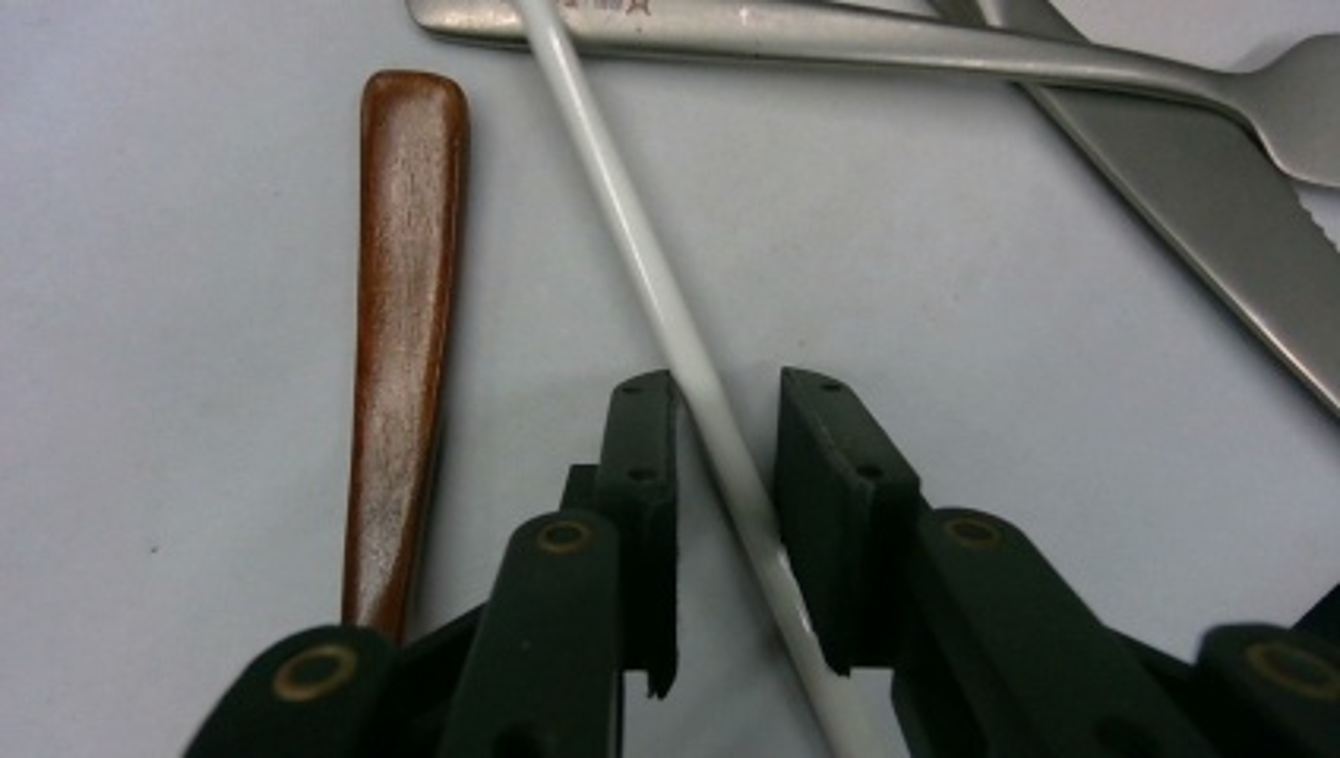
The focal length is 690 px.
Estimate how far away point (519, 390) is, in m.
0.110
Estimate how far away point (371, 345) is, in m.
0.105
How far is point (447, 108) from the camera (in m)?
0.104
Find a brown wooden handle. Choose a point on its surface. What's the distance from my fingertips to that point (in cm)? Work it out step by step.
Where the fingertips would meet: at (727, 425), depth ≈ 11.4 cm
Brown wooden handle: at (415, 118), depth ≈ 10.4 cm
Ahead = object depth - fingertip depth = 10.4 - 11.4 = -1.0 cm
Right of the fingertips ≈ -4.8 cm
Down from the fingertips ≈ -4.7 cm
Distance = √(ahead² + right² + down²) = √((-1.0)² + (-4.8)² + (-4.7)²) = 6.8 cm
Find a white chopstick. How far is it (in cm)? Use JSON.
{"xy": [835, 699], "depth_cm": 10.7}
